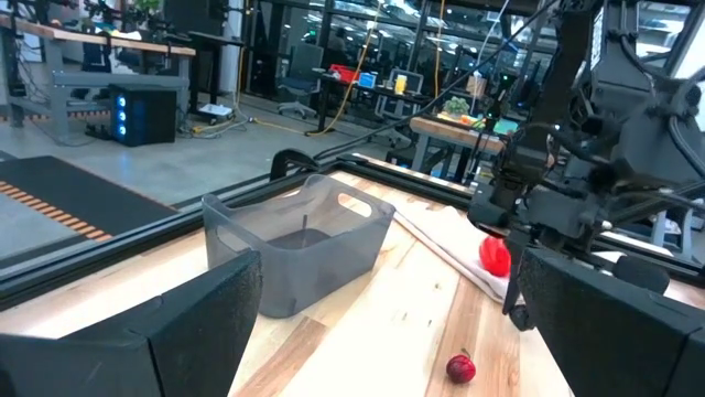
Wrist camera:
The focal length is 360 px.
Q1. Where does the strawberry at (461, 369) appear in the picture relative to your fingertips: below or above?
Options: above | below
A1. below

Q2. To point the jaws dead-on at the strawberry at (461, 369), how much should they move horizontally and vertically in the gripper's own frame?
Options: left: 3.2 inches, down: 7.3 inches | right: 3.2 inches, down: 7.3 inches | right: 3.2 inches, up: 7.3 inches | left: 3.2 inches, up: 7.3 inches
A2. right: 3.2 inches, down: 7.3 inches

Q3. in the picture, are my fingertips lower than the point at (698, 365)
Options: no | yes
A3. no

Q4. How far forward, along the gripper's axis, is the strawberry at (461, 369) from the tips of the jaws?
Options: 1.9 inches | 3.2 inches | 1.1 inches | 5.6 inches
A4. 5.6 inches

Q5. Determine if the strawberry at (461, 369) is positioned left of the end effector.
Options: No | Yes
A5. No

